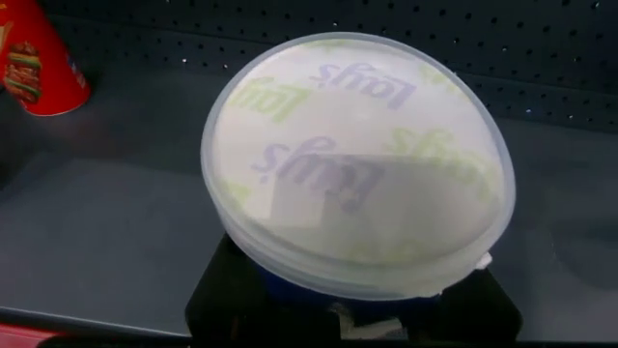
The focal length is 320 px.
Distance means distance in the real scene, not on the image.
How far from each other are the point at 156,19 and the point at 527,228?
0.441 metres

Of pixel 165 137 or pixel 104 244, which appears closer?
pixel 104 244

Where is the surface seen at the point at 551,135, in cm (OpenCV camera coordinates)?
(29.4, -4.9, 38.8)

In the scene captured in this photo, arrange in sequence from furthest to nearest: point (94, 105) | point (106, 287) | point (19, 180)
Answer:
point (94, 105)
point (19, 180)
point (106, 287)

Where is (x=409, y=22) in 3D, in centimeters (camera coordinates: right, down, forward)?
(10.0, -15.4, 31.9)

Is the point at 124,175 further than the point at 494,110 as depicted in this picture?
No

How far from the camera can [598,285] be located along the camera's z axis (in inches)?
10.97

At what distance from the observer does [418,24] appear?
1.048 ft

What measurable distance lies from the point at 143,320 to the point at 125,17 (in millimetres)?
316

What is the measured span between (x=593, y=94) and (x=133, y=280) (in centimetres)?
49.4

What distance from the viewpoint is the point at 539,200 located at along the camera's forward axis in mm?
329

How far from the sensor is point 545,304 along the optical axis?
0.262m

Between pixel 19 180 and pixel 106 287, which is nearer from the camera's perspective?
pixel 106 287

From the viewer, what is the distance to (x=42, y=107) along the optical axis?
32.1 centimetres

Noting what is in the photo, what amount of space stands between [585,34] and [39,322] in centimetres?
51.6

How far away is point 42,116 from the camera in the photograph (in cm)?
33.0

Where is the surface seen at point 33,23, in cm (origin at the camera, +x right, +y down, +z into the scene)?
(-23.8, -13.1, 27.3)

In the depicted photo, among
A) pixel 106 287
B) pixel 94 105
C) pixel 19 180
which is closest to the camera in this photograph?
pixel 106 287

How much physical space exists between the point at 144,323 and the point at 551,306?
31.6 cm

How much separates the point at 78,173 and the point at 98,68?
0.529 ft

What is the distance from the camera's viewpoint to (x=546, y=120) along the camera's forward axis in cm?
39.1

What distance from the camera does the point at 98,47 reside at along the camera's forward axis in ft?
1.252

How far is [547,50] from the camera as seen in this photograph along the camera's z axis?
12.68 inches
